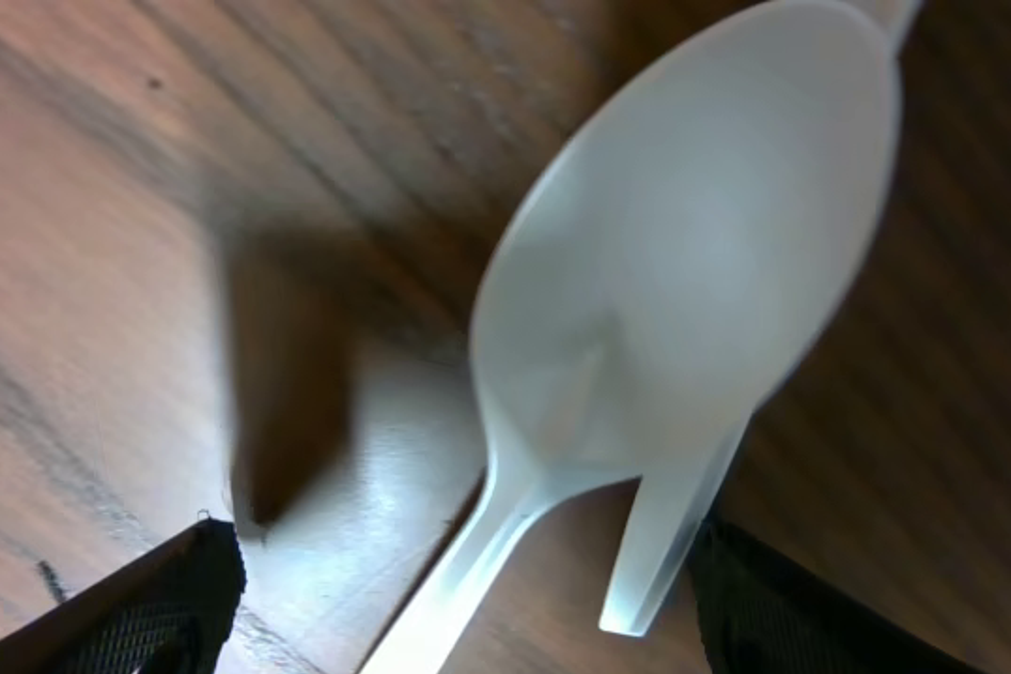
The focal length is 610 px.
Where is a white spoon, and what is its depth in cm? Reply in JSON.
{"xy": [683, 250], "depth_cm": 7.7}
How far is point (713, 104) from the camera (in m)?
0.071
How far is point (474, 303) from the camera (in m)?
0.085
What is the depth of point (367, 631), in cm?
10.7
